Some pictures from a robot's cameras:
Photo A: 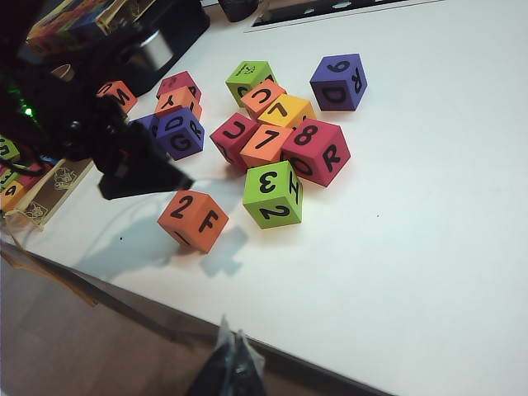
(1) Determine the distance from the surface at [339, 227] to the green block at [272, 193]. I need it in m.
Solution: 0.077 metres
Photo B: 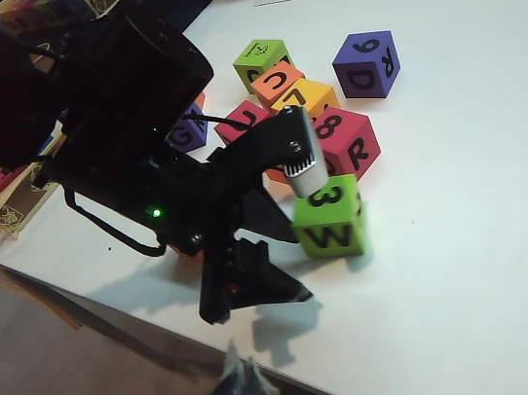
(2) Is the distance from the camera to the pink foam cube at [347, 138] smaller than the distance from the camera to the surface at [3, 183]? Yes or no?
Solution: yes
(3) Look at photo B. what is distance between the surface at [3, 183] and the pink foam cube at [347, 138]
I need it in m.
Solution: 0.508 metres
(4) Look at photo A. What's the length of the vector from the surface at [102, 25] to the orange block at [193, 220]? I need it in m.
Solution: 0.547 metres
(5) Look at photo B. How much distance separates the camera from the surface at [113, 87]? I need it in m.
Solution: 0.237 metres
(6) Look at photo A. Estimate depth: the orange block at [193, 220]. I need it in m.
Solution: 0.413 metres
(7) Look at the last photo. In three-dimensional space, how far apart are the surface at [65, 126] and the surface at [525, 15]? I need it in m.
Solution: 0.470 metres
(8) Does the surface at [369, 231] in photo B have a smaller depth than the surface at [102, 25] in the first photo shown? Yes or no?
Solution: yes
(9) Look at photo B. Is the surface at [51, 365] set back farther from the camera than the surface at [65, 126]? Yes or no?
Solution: yes
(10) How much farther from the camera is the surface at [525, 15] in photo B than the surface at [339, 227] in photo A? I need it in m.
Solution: 0.076 metres
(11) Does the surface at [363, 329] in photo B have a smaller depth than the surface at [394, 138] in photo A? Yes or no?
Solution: yes
